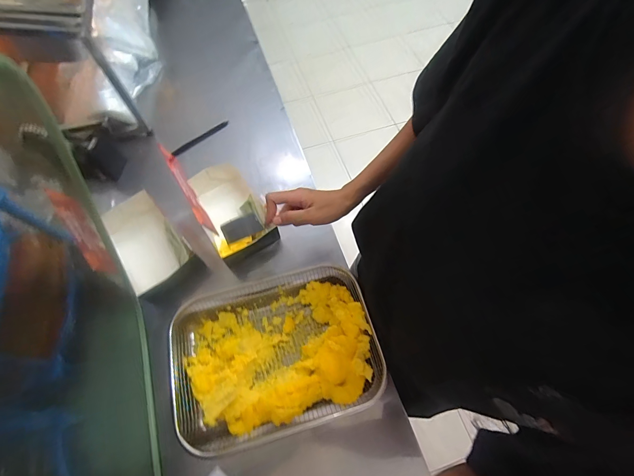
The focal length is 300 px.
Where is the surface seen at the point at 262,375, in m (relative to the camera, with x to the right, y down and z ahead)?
(-0.084, 0.212, 0.469)

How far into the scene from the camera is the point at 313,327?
50.9 centimetres

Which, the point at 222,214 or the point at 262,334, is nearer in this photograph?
the point at 262,334

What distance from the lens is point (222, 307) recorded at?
1.632ft

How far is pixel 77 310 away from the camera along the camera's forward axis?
509mm

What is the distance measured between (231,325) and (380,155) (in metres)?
0.356

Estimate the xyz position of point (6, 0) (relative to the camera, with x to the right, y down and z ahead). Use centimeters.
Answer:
(-48.5, -37.0, 47.6)

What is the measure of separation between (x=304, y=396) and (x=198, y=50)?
1110 mm

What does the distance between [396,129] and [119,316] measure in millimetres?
1598

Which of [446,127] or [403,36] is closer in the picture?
[446,127]

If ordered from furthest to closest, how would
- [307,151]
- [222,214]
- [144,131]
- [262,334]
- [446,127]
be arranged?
1. [307,151]
2. [144,131]
3. [222,214]
4. [262,334]
5. [446,127]

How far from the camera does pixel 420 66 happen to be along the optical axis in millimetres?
1813

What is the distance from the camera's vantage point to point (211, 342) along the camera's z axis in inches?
19.19

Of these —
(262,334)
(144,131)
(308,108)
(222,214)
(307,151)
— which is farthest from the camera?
(308,108)

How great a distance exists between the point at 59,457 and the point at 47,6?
0.663 metres

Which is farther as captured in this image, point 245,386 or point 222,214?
point 222,214

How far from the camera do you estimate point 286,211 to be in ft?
1.436

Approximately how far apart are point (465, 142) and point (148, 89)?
28.57 inches

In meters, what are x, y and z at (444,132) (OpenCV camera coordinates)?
(0.184, -0.152, 0.439)

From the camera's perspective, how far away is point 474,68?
15.37 inches

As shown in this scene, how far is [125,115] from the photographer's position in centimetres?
65.9

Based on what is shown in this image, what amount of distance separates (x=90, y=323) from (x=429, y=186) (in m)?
0.599

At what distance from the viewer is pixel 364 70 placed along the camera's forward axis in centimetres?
183.6
